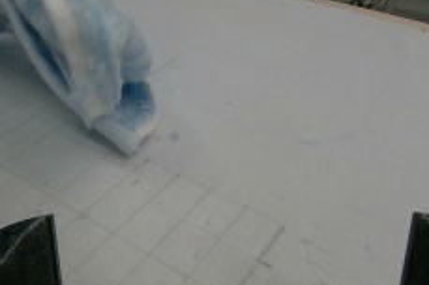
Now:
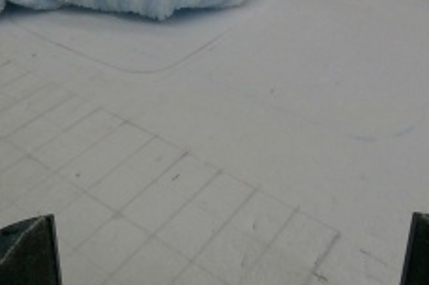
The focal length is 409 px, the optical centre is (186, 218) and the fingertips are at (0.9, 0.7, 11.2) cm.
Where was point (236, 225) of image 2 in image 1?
[191, 222]
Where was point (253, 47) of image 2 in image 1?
[211, 65]
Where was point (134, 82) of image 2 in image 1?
[99, 98]
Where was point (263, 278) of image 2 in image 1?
[213, 267]
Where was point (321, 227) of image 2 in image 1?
[267, 221]
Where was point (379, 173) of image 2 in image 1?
[322, 173]
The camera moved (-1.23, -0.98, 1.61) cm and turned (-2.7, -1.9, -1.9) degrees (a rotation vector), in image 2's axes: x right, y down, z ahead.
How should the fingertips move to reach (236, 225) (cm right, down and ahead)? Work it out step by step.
Match in image 1: (191, 222)
Lens distortion: small
Without the rotation = (191, 222) rotated by (2.7, 1.9, 1.9) degrees = (205, 203)
Parallax in x = 205 − 236 = -31 px
Pixels from centre = 205 − 186 = 19 px
Depth = (focal length × move right − pixels from centre × move ahead) ÷ parallax = (409 × (-1.23) − 19 × 1.61) ÷ (-31) = (-503.07 − 30.59) ÷ (-31) = -533.66 ÷ (-31) = 17.2 cm
Right of the camera = (x − centre x) × depth ÷ focal length = (236 − 186) × 17.2 ÷ 409 = 2.1 cm
Down from the camera = (y − centre y) × depth ÷ focal length = (225 − 218) × 17.2 ÷ 409 = 0.3 cm
Offset = (right, down, depth) − fingertips = (2.1, 0.3, 17.2) − (0.9, 0.7, 11.2) = (1.2, -0.4, 6.0) cm
Between the fingers? no
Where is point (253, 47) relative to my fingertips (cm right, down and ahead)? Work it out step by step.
Match in image 1: (211, 65)
Lens distortion: small
Without the rotation = (211, 65) rotated by (2.7, 1.9, 1.9) degrees = (231, 43)
Parallax in x = 231 − 253 = -22 px
Pixels from centre = 231 − 186 = 45 px
Depth = (focal length × move right − pixels from centre × move ahead) ÷ parallax = (409 × (-1.23) − 45 × 1.61) ÷ (-22) = (-503.07 − 72.45) ÷ (-22) = -575.52 ÷ (-22) = 26.2 cm
Right of the camera = (x − centre x) × depth ÷ focal length = (253 − 186) × 26.2 ÷ 409 = 4.3 cm
Down from the camera = (y − centre y) × depth ÷ focal length = (47 − 218) × 26.2 ÷ 409 = -11.0 cm
Offset = (right, down, depth) − fingertips = (4.3, -11.0, 26.2) − (0.9, 0.7, 11.2) = (3.4, -11.7, 15.0) cm
Between the fingers? no
